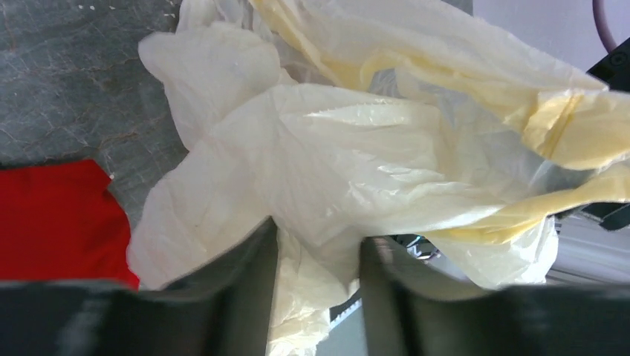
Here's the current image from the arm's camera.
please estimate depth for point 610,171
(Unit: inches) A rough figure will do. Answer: about 4 inches
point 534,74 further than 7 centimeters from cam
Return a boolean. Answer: true
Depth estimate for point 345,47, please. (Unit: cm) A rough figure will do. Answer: about 16 centimeters
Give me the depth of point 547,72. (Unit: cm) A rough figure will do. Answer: about 12 centimeters
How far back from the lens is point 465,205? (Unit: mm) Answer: about 118 millimeters
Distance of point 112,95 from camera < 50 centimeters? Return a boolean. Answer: true
